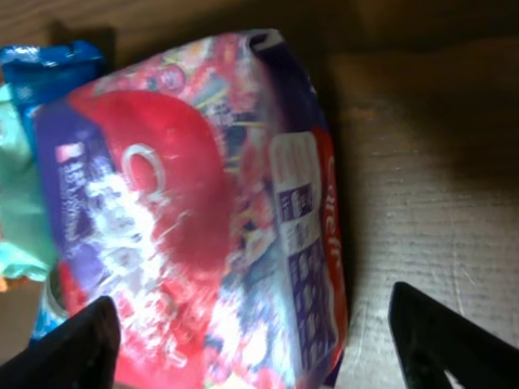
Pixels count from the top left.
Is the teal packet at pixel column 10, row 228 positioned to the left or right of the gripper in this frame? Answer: Left
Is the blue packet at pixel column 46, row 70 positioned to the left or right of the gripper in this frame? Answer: Left
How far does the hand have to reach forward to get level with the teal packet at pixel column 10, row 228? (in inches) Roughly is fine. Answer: About 4 inches
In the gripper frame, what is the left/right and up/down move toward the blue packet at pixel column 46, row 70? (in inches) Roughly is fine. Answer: 4 inches left, 2 inches up
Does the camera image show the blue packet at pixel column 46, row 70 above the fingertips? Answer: Yes
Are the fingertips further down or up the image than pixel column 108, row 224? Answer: Down
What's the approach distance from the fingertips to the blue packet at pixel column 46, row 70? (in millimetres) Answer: About 118 millimetres
